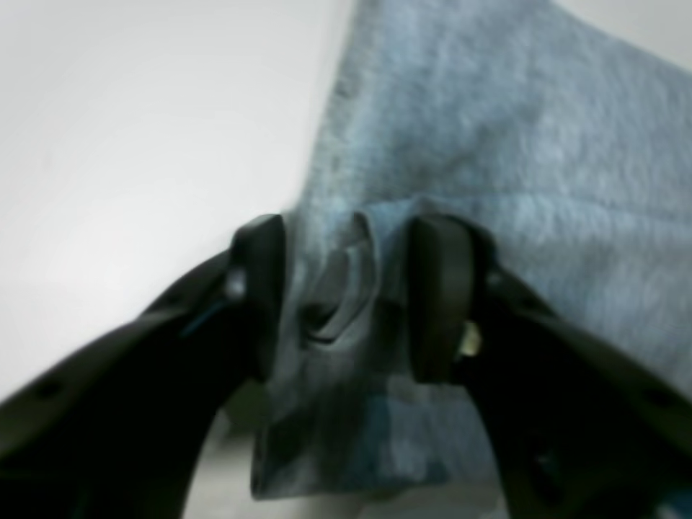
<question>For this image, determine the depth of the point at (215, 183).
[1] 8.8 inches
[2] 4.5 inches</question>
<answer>2</answer>
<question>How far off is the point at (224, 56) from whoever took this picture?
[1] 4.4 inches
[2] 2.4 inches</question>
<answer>1</answer>
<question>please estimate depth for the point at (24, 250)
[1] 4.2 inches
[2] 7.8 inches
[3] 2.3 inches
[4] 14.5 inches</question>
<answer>1</answer>
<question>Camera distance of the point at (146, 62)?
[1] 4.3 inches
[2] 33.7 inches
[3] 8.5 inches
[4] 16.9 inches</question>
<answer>1</answer>
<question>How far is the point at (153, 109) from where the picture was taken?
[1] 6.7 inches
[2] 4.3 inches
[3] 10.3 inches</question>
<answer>2</answer>
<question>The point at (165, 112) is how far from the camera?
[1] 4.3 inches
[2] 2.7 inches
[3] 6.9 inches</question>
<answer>1</answer>
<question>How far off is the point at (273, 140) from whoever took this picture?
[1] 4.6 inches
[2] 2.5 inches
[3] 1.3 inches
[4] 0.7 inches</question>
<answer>1</answer>
